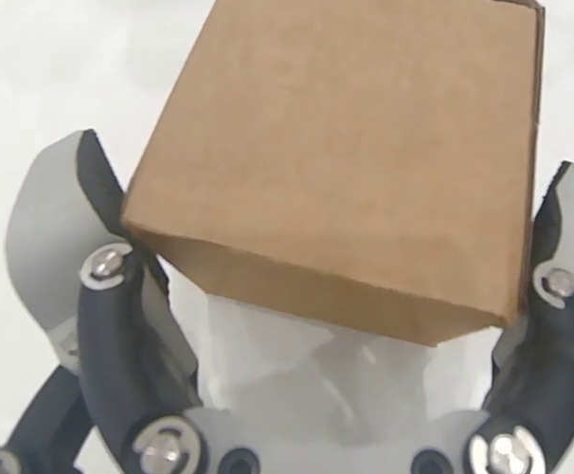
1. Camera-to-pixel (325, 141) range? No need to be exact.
Approximately 4 inches.
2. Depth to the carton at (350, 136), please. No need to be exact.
Approximately 4 inches.
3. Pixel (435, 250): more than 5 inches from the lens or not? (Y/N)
N.
